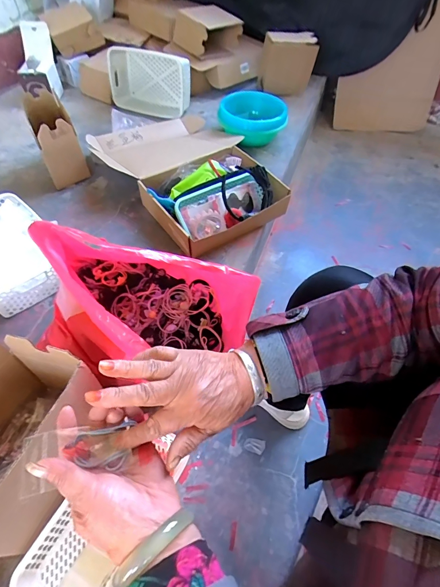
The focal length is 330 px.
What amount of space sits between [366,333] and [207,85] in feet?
4.87

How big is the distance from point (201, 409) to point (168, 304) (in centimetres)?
34.1

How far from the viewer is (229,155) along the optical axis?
1.01m

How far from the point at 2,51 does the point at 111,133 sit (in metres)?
0.68

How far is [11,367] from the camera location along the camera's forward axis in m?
0.50

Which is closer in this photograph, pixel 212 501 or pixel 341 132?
pixel 212 501

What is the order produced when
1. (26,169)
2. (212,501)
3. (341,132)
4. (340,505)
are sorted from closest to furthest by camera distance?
(340,505), (212,501), (26,169), (341,132)

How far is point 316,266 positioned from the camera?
43.40 inches

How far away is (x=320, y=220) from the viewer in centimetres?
123.5

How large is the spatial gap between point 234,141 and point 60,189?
587mm

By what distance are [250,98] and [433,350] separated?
3.749 feet

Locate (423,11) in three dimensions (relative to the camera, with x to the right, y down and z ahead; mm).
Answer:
(725, -1005, 1167)

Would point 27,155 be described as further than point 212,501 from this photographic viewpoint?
Yes

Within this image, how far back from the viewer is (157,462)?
29.9 centimetres

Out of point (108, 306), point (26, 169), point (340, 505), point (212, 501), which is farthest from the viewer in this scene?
point (26, 169)

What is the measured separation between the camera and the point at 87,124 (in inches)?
48.82

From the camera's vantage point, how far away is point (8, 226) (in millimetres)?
757

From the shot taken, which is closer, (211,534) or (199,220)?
(211,534)

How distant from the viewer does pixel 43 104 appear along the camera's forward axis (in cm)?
97.0

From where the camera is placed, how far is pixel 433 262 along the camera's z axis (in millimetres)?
1187

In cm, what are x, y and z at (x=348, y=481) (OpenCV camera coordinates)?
(12.8, 18.7, 32.6)

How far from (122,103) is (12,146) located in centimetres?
50.6

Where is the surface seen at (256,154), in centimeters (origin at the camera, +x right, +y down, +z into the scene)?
(13.2, -50.4, 118.6)
